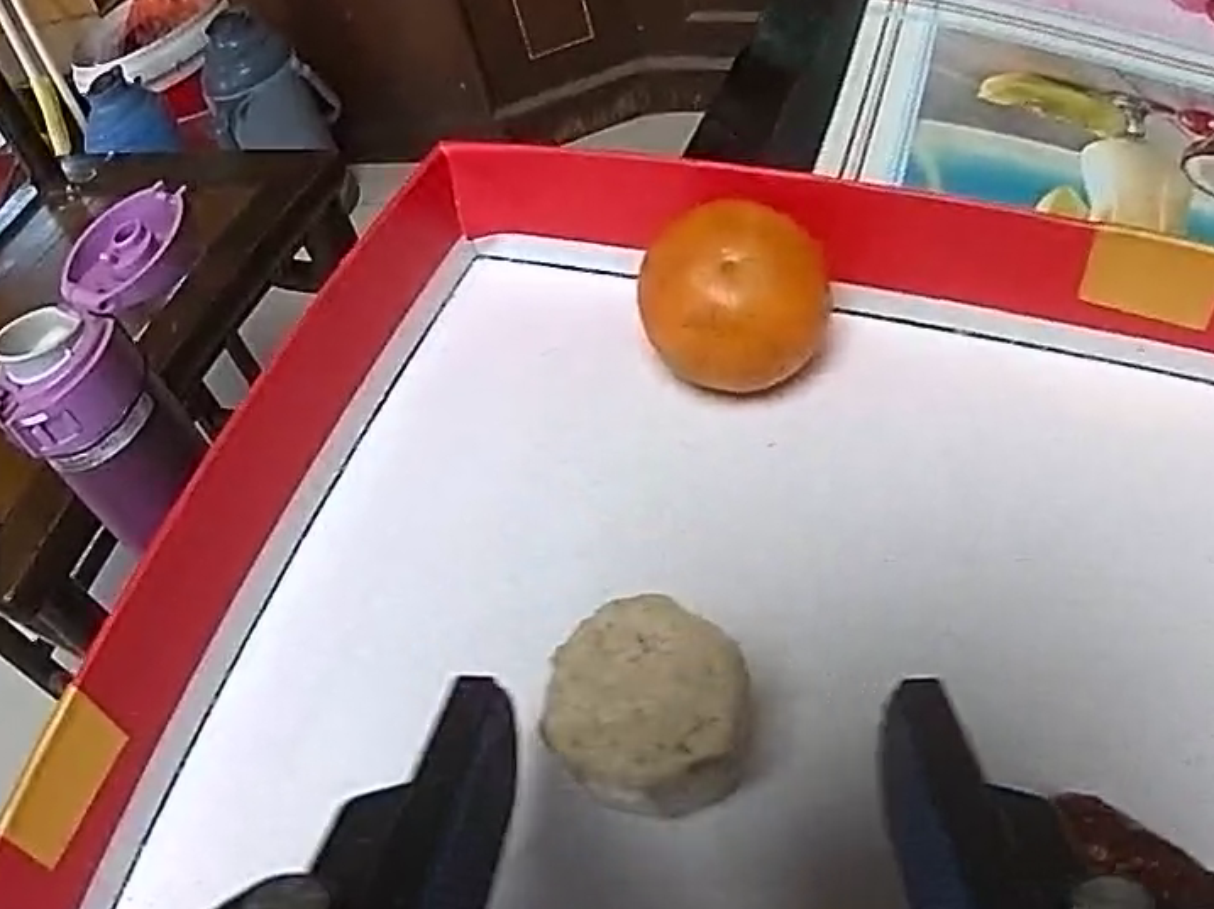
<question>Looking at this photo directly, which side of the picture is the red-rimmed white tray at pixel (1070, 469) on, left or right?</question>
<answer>right</answer>
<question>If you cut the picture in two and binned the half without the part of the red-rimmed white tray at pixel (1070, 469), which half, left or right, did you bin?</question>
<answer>left</answer>
